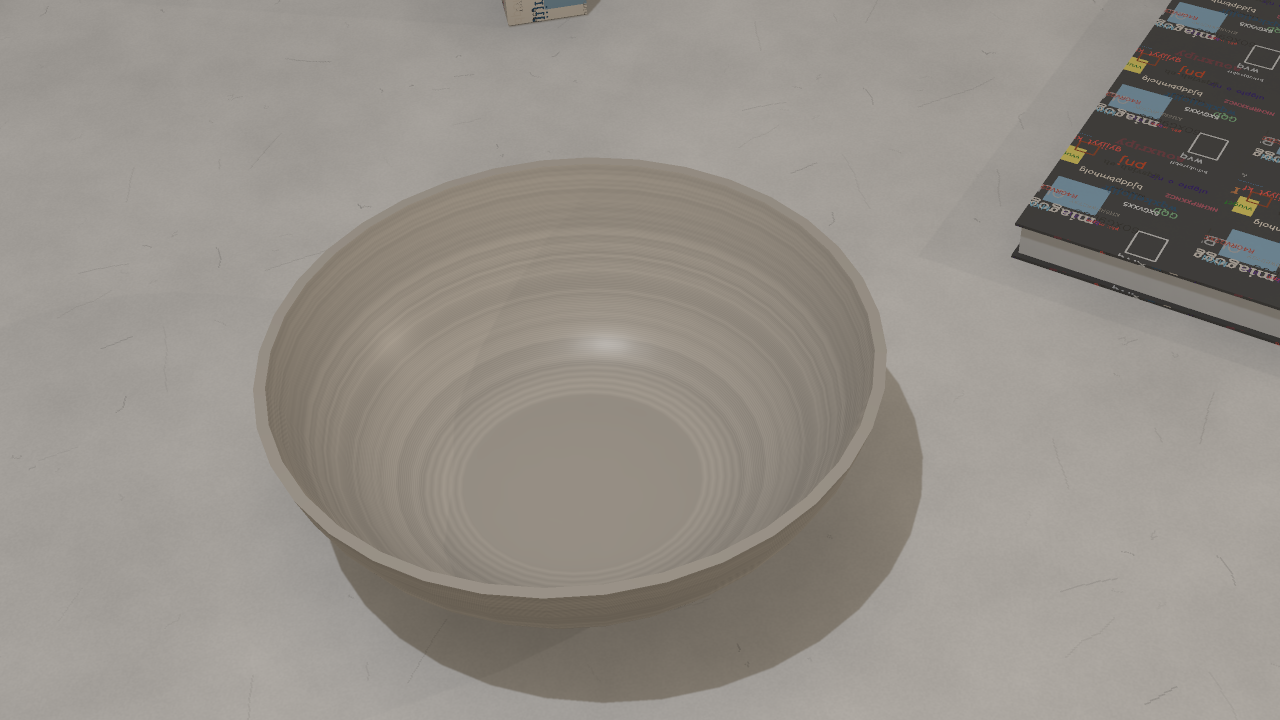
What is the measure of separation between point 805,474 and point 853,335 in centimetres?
3.9

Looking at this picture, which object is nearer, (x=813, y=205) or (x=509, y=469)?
(x=509, y=469)

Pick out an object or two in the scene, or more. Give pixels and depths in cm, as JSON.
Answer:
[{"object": "bowl", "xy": [571, 389], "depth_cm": 52.5}]

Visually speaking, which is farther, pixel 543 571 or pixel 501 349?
pixel 501 349

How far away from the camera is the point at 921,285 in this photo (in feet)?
1.826

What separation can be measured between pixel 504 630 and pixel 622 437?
0.070m

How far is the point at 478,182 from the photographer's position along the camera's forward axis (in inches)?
20.48

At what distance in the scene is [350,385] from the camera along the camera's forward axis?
50.0 centimetres

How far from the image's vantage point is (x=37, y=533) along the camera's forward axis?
0.501 m

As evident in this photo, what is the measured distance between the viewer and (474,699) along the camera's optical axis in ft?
1.490

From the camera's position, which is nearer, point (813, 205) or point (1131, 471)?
point (1131, 471)

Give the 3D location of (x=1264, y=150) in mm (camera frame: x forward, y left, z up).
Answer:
(574, -195, 65)

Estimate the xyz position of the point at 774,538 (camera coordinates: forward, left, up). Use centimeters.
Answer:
(42.2, -3.1, -4.1)

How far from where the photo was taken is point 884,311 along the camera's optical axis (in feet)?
1.801

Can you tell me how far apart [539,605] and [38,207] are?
11.00 inches

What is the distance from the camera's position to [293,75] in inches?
25.69

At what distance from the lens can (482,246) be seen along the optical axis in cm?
52.7

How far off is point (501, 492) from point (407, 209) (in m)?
0.084
